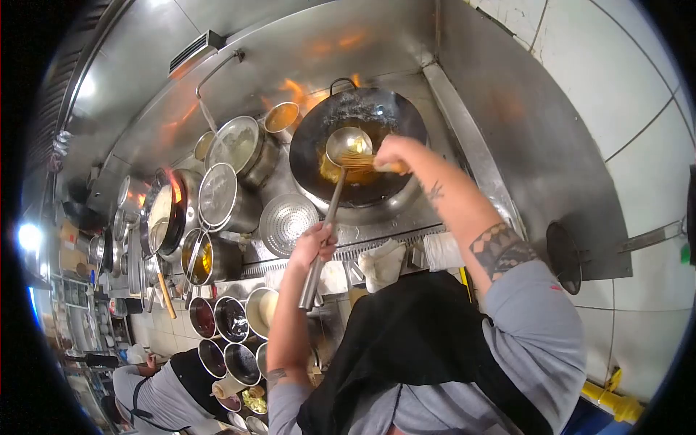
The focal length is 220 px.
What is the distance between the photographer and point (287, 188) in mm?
895

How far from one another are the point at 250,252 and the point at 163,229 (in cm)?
47.9

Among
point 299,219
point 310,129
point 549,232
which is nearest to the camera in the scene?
point 549,232

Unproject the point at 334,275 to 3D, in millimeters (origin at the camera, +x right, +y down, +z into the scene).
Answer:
(-94, 196, 695)

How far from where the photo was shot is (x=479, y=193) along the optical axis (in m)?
0.299

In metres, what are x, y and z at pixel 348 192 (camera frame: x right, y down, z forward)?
(-0.050, -0.072, 0.714)

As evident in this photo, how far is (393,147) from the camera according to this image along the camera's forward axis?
18.70 inches

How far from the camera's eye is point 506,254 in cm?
23.5

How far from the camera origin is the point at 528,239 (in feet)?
1.915

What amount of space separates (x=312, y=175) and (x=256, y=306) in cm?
49.1

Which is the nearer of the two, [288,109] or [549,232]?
[549,232]

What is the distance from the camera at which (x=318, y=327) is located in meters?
0.994

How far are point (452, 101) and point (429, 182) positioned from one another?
64.0cm

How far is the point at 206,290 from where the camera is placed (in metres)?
0.742

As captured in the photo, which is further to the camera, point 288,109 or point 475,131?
point 288,109

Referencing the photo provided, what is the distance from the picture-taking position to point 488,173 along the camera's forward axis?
0.694m

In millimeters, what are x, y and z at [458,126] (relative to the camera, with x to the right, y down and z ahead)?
(371, -349, 776)

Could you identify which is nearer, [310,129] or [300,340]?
[300,340]

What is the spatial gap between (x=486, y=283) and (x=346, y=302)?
49.63 inches

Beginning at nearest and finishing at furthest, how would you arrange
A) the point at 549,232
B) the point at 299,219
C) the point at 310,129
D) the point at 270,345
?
1. the point at 270,345
2. the point at 549,232
3. the point at 310,129
4. the point at 299,219

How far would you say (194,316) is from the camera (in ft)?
2.062

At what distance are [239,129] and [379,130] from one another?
63.3 centimetres

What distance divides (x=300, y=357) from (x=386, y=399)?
24.4cm
